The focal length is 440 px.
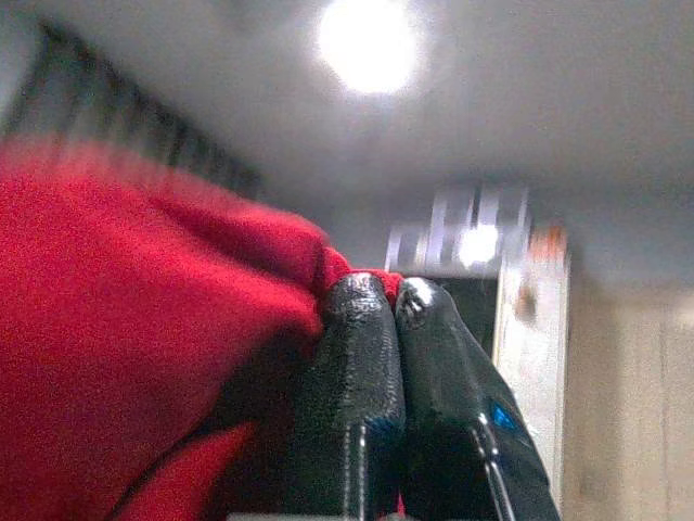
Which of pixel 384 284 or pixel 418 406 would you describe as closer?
pixel 418 406

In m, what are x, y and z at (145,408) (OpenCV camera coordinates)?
(-0.030, 0.022, 0.065)

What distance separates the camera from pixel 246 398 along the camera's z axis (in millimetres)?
76

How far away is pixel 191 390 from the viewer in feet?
0.227

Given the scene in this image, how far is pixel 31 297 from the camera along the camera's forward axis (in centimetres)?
6.2

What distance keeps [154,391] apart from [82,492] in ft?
0.053

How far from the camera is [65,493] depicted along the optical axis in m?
0.061

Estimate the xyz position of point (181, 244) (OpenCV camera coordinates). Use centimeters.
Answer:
(-3.0, -0.3, 8.0)

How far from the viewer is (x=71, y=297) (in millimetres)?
64

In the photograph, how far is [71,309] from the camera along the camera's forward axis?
0.063 meters

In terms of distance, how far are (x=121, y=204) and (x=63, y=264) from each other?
0.015m

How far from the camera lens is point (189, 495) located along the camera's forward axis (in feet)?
0.217

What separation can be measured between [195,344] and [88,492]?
2.4 centimetres

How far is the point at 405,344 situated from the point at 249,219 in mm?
40

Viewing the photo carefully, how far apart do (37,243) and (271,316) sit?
1.45 inches

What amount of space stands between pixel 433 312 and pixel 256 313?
0.031m

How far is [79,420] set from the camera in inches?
2.41

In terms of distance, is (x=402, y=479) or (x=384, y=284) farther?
(x=384, y=284)

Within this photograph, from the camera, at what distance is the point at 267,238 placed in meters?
0.091

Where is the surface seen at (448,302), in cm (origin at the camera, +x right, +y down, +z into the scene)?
(1.9, 0.7, 8.2)

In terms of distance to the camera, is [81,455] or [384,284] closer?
[81,455]
